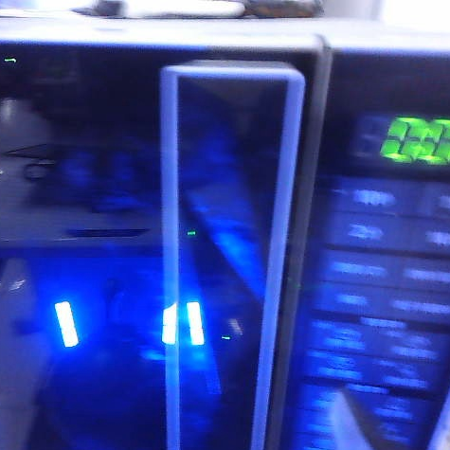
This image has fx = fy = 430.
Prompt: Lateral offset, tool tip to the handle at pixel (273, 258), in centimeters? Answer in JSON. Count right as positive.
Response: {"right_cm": 3.1}

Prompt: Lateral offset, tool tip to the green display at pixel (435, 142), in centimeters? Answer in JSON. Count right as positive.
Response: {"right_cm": 8.7}

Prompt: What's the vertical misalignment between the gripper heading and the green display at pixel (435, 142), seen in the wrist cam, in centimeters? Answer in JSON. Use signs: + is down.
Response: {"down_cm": -2.9}

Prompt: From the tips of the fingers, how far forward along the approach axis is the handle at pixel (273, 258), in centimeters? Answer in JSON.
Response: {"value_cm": 5.3}

